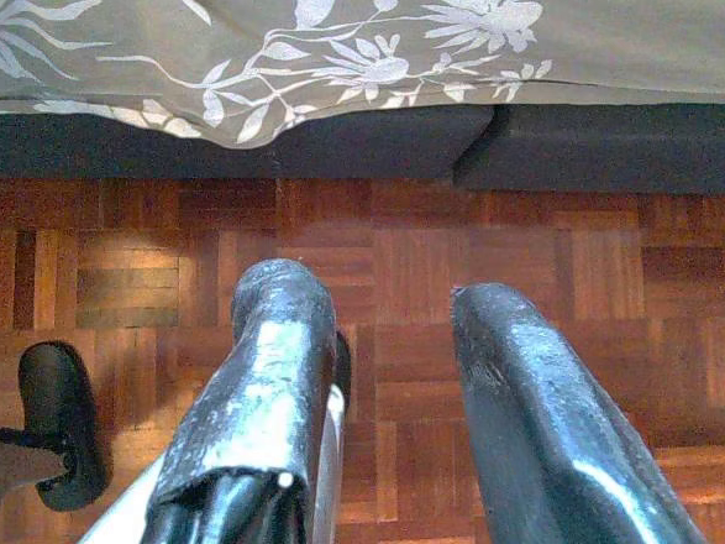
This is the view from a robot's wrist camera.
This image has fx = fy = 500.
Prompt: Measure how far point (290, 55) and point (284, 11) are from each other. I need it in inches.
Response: It's about 1.5 inches.

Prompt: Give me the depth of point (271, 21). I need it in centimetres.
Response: Its depth is about 31.6 centimetres.

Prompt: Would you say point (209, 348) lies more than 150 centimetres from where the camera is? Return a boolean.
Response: false

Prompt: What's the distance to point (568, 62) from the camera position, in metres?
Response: Approximately 0.379 metres.

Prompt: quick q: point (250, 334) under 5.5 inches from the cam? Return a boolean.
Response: true

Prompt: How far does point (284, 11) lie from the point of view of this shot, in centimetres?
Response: Point (284, 11) sits about 31.0 centimetres away.

